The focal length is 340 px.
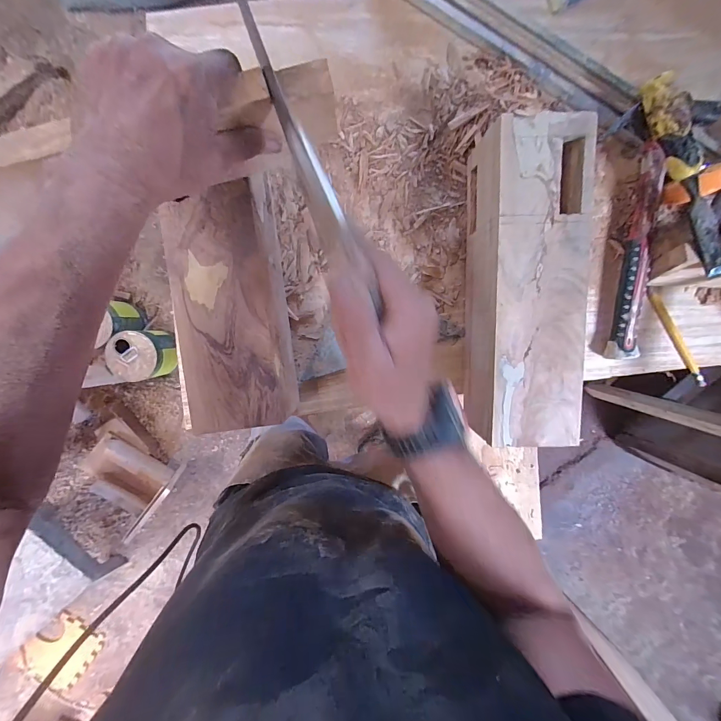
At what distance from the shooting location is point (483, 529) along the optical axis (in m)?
0.293

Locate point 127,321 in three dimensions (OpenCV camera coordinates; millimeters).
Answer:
(-753, -125, 1104)

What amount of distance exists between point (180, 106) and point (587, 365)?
0.548 m

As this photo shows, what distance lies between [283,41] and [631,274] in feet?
1.773

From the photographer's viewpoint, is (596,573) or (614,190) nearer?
(614,190)

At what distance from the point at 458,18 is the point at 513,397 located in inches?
18.77

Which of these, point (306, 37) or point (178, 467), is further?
point (178, 467)

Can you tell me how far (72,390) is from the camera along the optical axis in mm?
243

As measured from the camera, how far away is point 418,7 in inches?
16.98

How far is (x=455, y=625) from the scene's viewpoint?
0.772ft

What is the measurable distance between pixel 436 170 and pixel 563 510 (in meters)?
1.384

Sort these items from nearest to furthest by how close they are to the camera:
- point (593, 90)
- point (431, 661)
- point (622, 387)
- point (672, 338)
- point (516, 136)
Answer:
point (431, 661) → point (516, 136) → point (593, 90) → point (672, 338) → point (622, 387)

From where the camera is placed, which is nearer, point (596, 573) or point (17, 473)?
point (17, 473)

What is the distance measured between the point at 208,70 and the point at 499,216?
28.8 cm

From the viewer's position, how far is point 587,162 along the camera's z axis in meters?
0.357

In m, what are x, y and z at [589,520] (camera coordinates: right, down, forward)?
(0.895, 0.623, 1.332)

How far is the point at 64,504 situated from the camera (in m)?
1.244

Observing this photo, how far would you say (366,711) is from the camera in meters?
0.176

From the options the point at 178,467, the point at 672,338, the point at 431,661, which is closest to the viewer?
the point at 431,661

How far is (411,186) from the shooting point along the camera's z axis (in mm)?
457

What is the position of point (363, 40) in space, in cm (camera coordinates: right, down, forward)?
(0.4, -41.5, 44.4)

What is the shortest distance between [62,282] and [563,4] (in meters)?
0.639

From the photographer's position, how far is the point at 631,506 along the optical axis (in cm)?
131.2
